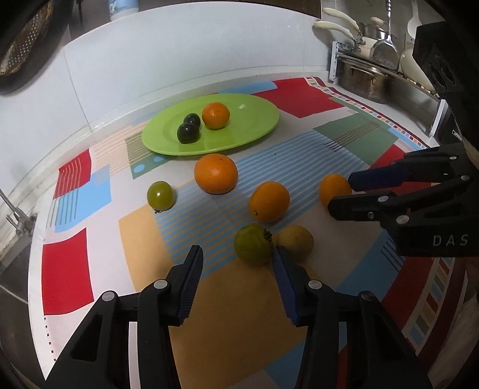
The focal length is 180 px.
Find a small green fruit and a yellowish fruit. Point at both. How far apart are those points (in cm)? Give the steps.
Small green fruit: pixel (160, 194), depth ≈ 15.6 cm
Yellowish fruit: pixel (295, 242), depth ≈ 11.8 cm
Difference in the image plane ≈ 11.3 cm
Depth difference = 15.6 − 11.8 = 3.8 cm
Distance = √(difference in the image plane² + depth difference²) = √(11.3² + 3.8²) = 11.9 cm
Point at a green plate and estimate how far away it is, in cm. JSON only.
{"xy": [248, 131], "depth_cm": 23.3}
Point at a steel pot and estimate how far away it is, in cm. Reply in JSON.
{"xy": [362, 79], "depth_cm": 35.9}
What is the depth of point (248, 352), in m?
0.09
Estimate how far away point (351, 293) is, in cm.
10.6
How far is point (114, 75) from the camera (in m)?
0.21
